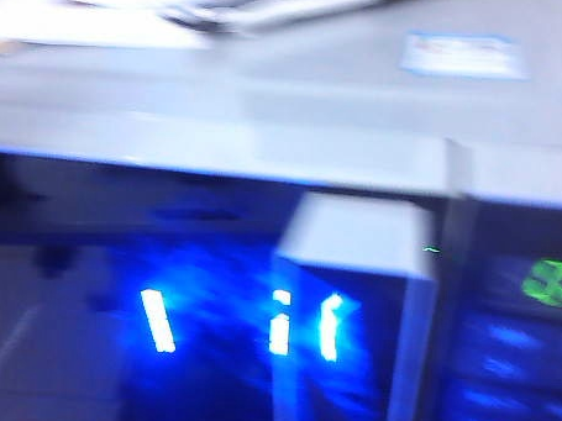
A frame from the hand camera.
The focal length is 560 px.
What distance is there between the surface at (x=120, y=159) and the surface at (x=313, y=110) (cm)? No need to be exact. Answer: 7
Determine whether the surface at (x=547, y=159) or the surface at (x=313, y=110) is closer to the camera. Answer: surface at (x=547, y=159)
Find the distance between the surface at (x=518, y=190) and the camera. [cm] No need to be exact. Answer: 16
does the camera sit more than 10cm from the surface at (x=444, y=370) Answer: Yes
What's the depth to the surface at (x=120, y=159) (cm)? No need to be exact. Answer: 18
Need to know the nearer one: the surface at (x=471, y=33) or the surface at (x=373, y=377). Answer: surface at (x=373, y=377)
How far apart, point to point, are the surface at (x=471, y=33) and the surface at (x=547, y=159) (cm)? No need to be exact. Answer: 14
